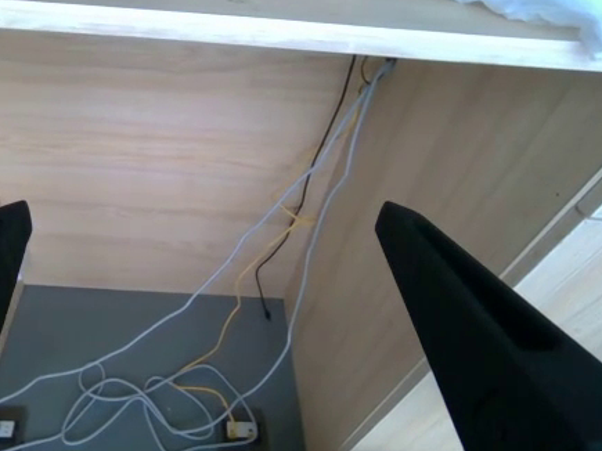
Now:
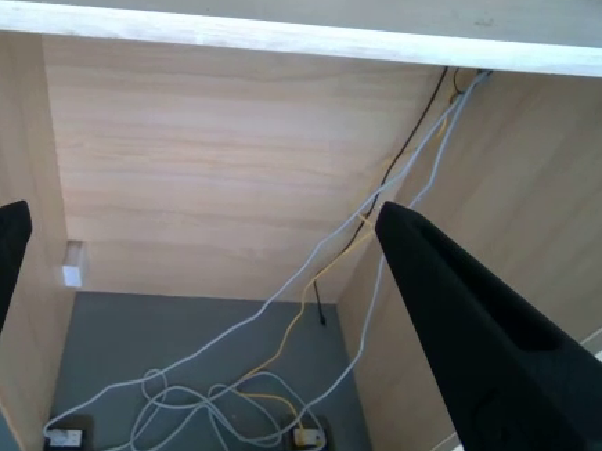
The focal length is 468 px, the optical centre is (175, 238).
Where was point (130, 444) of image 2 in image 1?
[61, 436]
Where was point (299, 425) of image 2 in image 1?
[230, 417]
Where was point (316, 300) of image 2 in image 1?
[258, 295]
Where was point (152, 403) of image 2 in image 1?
[87, 395]
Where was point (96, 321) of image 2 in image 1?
[39, 314]
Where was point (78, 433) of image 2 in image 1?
[10, 424]
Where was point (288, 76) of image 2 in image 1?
[200, 68]
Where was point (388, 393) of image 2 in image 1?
[317, 385]
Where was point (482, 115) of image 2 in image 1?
[386, 105]
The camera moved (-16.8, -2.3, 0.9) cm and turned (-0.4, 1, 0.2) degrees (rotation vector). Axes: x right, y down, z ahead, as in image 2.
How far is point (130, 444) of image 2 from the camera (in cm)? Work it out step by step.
In image 1: (61, 436)
Lens distortion: small
With the camera's turn undone = (61, 436) rotated by (0.4, -1, -0.2) degrees = (53, 433)
Shift in x = 53 - 130 = -77 px
Pixels from centre = 53 - 175 = -122 px
Depth = (focal length * move right - pixels from centre * move ahead) / shift = (468 * (-16.8) - (-122) * 0.9) / (-77) = (-7862.4 - (-109.8)) / (-77) = -7752.6 / (-77) = 100.7 cm
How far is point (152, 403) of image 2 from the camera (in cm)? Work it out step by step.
In image 1: (87, 395)
Lens distortion: small
With the camera's turn undone = (87, 395) rotated by (0.4, -1, -0.2) degrees = (79, 392)
Shift in x = 79 - 152 = -73 px
Pixels from centre = 79 - 175 = -96 px
Depth = (focal length * move right - pixels from centre * move ahead) / shift = (468 * (-16.8) - (-96) * 0.9) / (-73) = (-7862.4 - (-86.4)) / (-73) = -7776 / (-73) = 106.5 cm
